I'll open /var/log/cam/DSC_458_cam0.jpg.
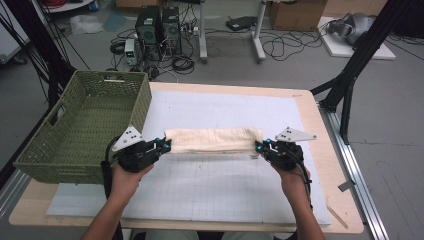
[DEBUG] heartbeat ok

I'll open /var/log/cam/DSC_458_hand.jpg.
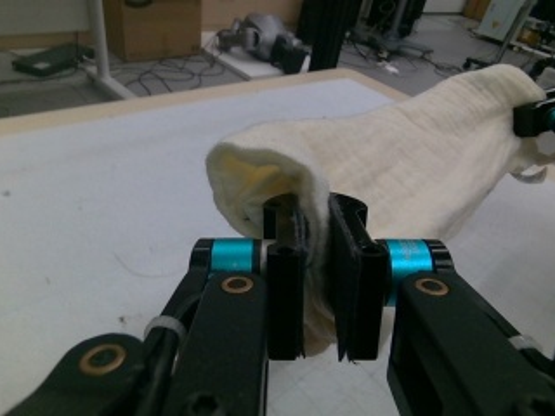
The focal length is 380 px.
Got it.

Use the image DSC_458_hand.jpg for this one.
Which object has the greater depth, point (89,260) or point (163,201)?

point (163,201)

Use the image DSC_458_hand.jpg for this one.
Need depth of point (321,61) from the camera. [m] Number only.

1.446

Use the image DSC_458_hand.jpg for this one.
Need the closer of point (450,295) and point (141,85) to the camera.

point (450,295)

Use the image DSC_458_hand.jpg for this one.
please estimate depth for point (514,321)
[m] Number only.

0.271

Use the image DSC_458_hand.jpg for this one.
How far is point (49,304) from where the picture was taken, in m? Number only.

0.221

